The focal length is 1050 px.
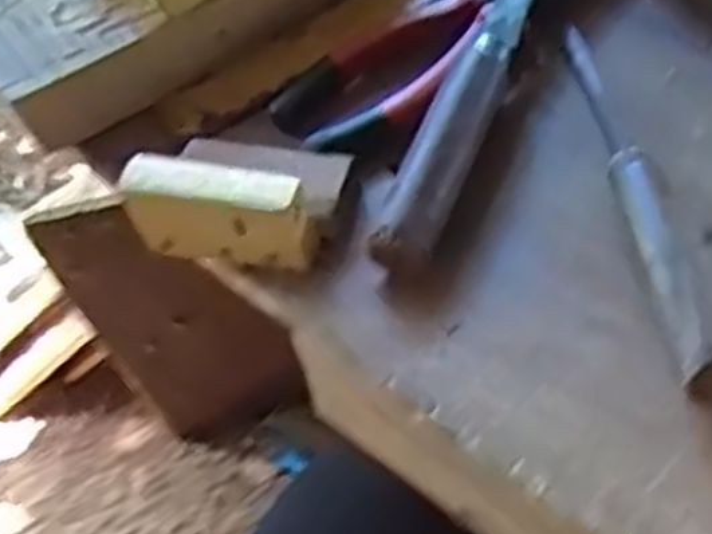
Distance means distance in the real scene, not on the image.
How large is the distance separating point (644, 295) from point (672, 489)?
0.08 meters

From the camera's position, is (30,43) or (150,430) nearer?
(30,43)

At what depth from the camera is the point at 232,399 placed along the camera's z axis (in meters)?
1.31

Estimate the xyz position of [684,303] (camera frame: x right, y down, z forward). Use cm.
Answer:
(13.2, 1.5, 40.9)

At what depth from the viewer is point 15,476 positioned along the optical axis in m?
1.53

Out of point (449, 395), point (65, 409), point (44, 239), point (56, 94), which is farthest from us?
point (65, 409)

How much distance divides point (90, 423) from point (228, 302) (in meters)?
0.53

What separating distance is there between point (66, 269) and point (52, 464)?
56.0cm

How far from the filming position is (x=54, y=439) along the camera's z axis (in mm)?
1547

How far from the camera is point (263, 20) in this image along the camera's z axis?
573mm

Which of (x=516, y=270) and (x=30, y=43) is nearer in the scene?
(x=516, y=270)

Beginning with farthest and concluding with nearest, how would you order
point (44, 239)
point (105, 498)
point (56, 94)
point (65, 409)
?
point (65, 409), point (105, 498), point (44, 239), point (56, 94)

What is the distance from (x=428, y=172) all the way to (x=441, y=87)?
57mm

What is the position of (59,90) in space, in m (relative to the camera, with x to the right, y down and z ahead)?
(-0.140, -0.086, 0.551)

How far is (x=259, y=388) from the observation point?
4.231ft

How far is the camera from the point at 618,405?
1.336 feet

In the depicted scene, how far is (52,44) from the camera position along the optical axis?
0.56m

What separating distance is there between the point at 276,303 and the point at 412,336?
0.07m

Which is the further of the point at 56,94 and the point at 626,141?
the point at 56,94

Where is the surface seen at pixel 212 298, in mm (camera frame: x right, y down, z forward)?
(-137, 31, 1084)

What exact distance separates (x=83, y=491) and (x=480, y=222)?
3.504 feet

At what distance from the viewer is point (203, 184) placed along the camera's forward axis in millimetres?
466

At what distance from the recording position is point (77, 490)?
56.71 inches
